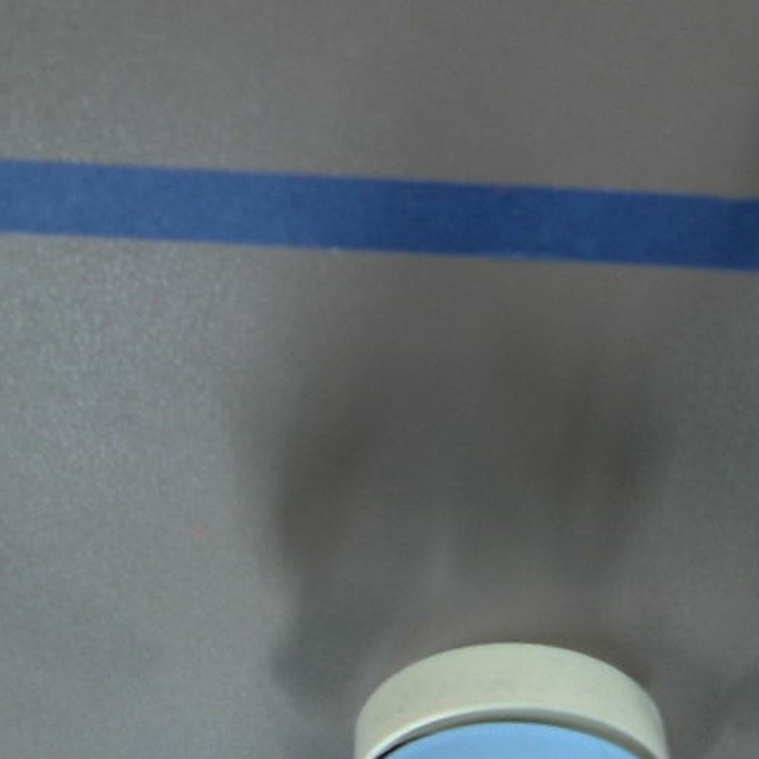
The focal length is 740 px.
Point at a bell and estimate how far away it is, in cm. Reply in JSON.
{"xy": [512, 705], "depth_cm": 13.4}
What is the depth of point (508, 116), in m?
0.10
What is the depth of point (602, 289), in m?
0.11
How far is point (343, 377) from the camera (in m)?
0.12
